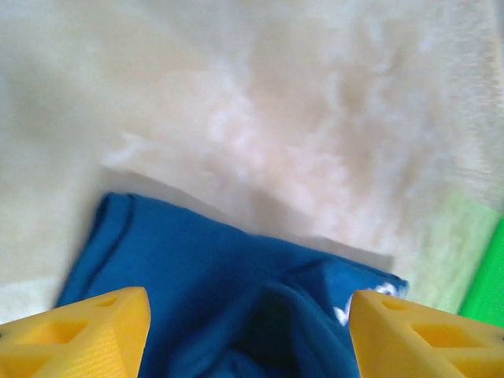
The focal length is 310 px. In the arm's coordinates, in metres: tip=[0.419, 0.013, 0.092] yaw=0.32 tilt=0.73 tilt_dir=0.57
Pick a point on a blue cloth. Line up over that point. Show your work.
Blue cloth: at (246, 305)
Going straight down, the gripper lands at: (155, 235)
Offset right in the image ≈ 0.042 m
Offset up in the image ≈ -0.050 m
Image right, in the arm's axes = (cos(yaw), sin(yaw)) = (cos(0.32), sin(0.32)) = (0.949, 0.315)
Image up, in the arm's axes = (-sin(yaw), cos(yaw)) = (-0.315, 0.949)
Move = offset right × image right + offset up × image up = 0.042 × (0.949, 0.315) + (-0.050) × (-0.315, 0.949) = (0.056, -0.034) m
New position = tip + move = (0.419, 0.013) + (0.056, -0.034) = (0.475, -0.021) m
Length of the move = √(0.056² + (-0.034)²) = 0.066 m
Already lined up (within 0.02 m)? 0.066 ≥ 0.02, so no
